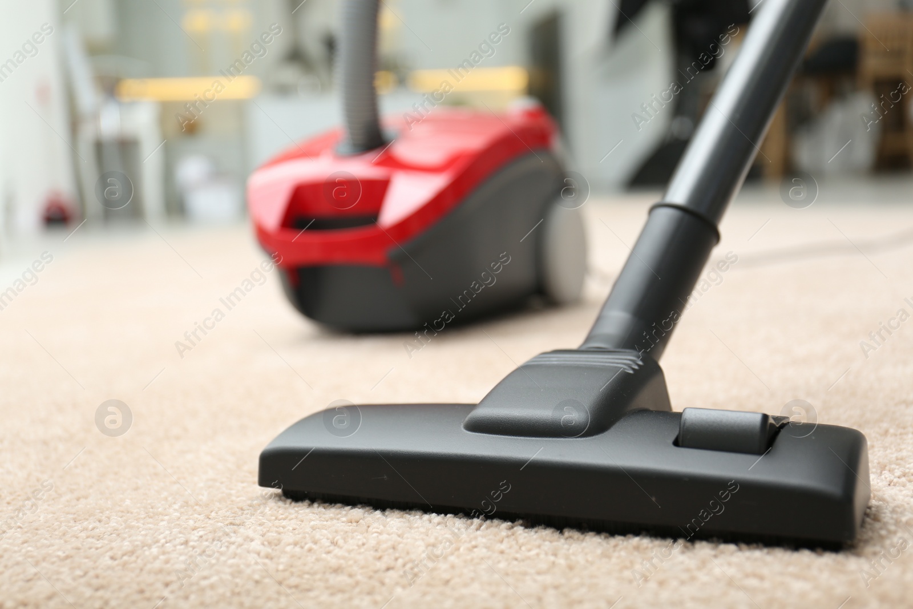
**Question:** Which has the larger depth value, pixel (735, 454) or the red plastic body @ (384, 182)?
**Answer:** red plastic body @ (384, 182)

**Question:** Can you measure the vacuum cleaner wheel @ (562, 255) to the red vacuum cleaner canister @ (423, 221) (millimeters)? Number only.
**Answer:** 219

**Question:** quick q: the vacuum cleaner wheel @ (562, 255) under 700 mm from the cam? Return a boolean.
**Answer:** False

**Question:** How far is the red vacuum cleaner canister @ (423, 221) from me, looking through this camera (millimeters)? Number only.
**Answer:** 1134

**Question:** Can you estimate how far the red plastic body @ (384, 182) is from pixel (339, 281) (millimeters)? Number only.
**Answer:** 109

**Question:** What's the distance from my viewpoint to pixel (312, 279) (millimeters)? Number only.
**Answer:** 1208

